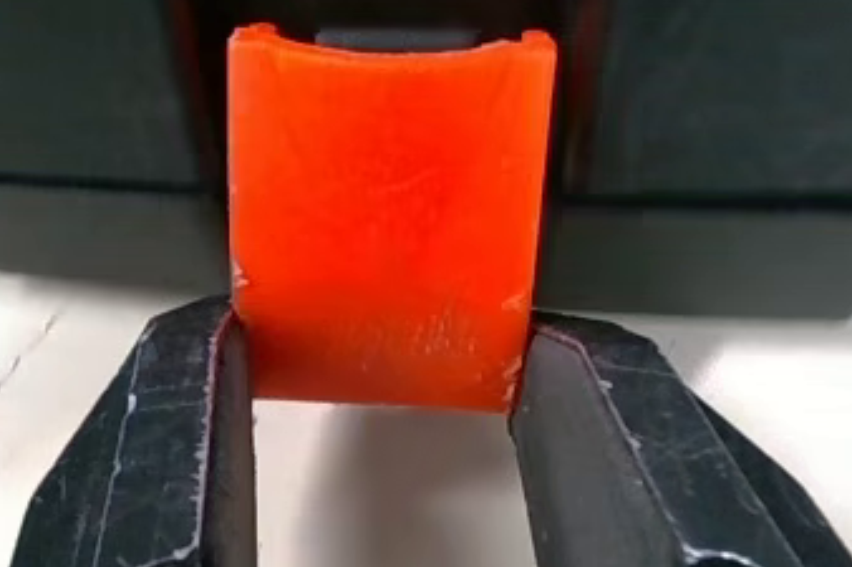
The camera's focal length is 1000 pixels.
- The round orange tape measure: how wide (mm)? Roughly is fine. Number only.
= 28
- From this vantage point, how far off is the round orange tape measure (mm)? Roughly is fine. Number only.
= 89
